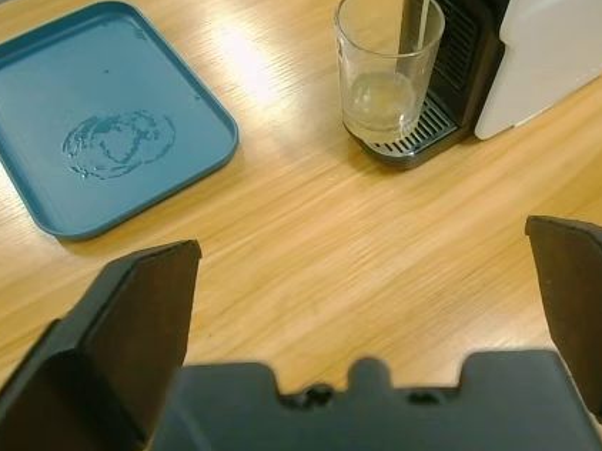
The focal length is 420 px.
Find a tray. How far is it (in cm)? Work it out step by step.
Pixel: (93, 117)
Opposite edges: (2, 164), (186, 65)
Size in pixels = √((186 − 2)² + (164 − 65)²) = 209 px
True size ≈ 17.3 cm
Distance from the camera = focal length × true size / size in pixels = 420 × 17.3 / 209 = 34.8 cm
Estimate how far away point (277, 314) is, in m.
0.306
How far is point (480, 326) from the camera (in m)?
0.310
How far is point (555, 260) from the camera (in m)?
0.106
